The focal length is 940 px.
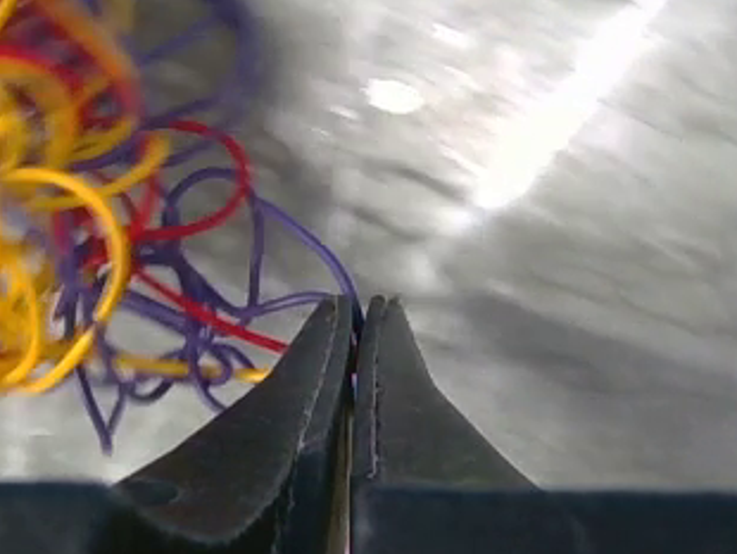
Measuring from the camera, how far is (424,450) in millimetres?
87

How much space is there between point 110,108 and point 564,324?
0.272 ft

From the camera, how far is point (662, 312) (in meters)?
0.15

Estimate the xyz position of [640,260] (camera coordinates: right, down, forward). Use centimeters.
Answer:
(4.4, -0.3, 15.1)

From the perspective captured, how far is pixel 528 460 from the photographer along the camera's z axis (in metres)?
0.17

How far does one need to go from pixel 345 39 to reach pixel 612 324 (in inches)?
2.67

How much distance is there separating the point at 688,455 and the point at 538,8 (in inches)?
3.08

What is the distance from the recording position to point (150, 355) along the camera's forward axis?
205 mm

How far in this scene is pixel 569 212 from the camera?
0.15m

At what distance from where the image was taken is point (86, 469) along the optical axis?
228 mm

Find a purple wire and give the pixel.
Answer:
[324,248]

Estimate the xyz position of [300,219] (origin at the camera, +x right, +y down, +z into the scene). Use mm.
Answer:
(-13, -11, 179)

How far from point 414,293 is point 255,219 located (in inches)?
1.41

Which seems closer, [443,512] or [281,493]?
[443,512]

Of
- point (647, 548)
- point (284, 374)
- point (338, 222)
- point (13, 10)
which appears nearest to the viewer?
point (647, 548)

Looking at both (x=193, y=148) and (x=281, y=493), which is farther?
(x=193, y=148)

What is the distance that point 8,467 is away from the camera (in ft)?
0.79

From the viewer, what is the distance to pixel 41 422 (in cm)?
23.1
